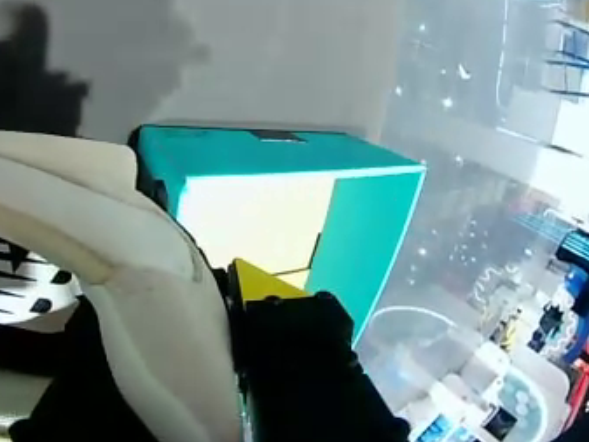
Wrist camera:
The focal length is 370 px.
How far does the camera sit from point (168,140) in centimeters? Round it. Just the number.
32
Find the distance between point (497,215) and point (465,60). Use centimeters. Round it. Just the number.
68
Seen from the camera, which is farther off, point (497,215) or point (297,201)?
point (497,215)
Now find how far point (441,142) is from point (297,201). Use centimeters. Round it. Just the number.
37
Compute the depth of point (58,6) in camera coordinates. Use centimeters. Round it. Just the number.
24
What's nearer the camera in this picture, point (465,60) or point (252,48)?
point (252,48)
